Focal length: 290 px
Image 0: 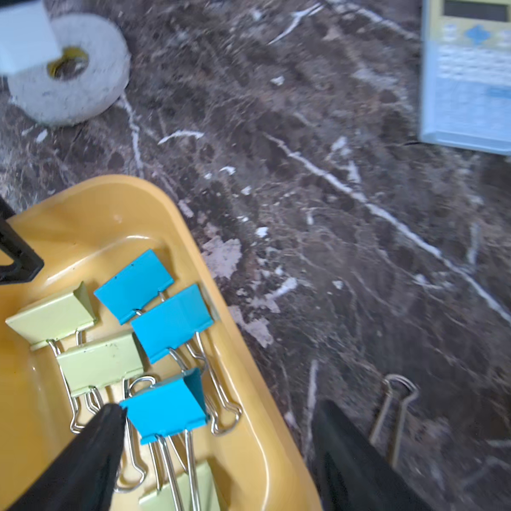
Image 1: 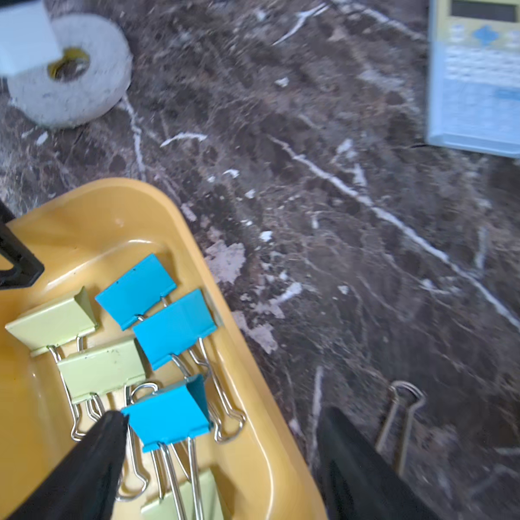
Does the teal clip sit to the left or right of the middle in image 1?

Left.

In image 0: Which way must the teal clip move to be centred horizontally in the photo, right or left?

Right.

